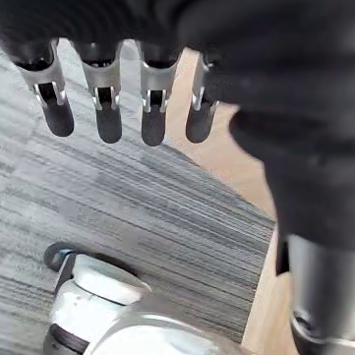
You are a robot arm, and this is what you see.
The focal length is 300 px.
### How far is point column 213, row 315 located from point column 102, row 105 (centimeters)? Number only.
60.7

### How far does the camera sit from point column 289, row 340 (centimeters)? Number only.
64.9

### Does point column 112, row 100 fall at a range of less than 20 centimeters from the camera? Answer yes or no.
Yes.

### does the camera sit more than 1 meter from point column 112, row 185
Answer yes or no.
No.

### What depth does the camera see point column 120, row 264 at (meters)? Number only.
0.594

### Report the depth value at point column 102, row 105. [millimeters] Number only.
162

